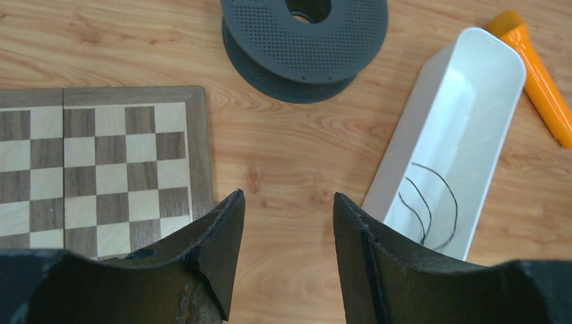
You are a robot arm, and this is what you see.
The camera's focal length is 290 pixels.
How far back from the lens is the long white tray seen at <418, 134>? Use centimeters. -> About 32 centimeters.
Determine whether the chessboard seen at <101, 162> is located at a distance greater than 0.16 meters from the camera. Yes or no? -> Yes.
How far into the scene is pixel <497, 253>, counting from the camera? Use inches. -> About 16 inches.
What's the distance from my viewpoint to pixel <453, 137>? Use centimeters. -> About 42 centimeters.
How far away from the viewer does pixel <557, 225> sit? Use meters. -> About 0.43 meters.
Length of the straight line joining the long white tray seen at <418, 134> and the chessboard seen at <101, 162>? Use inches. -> About 13 inches.
